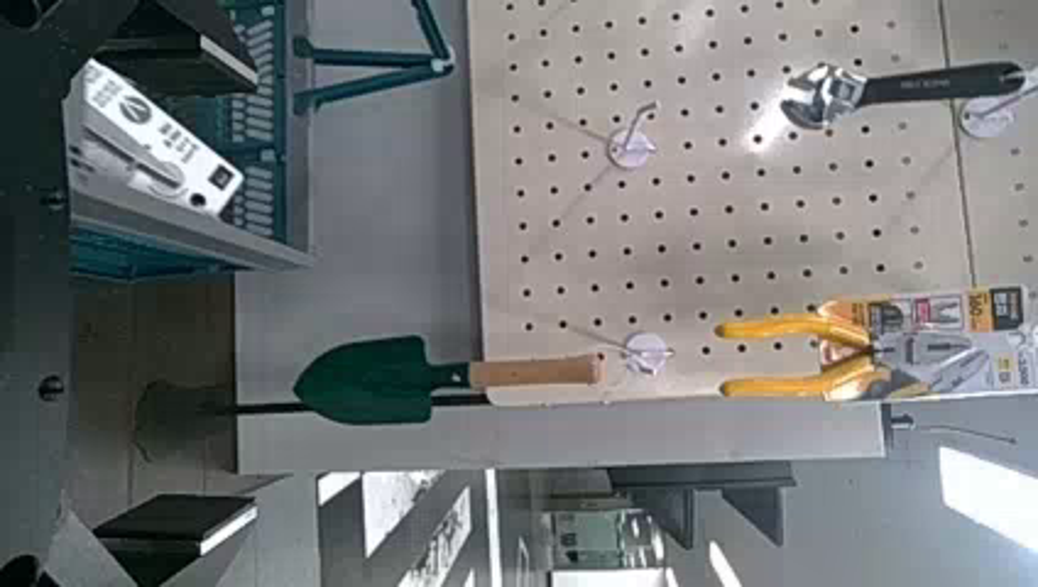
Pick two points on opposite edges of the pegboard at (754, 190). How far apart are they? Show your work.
True size ≈ 39.4 cm
Endpoints: (479, 203), (959, 181)
Apparent size = √((959 − 479)² + (203 − 181)²) = 481 px
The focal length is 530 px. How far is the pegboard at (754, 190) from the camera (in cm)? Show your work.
Depth = focal length × true size ÷ apparent size = 530 × 39.4 ÷ 481 = 43.4 cm
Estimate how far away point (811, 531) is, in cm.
258.0
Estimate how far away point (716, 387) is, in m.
0.433
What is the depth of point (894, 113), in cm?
43.4
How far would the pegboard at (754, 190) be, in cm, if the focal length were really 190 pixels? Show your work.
Depth = focal length × true size ÷ apparent size = 190 × 39.4 ÷ 481 = 15.6 cm
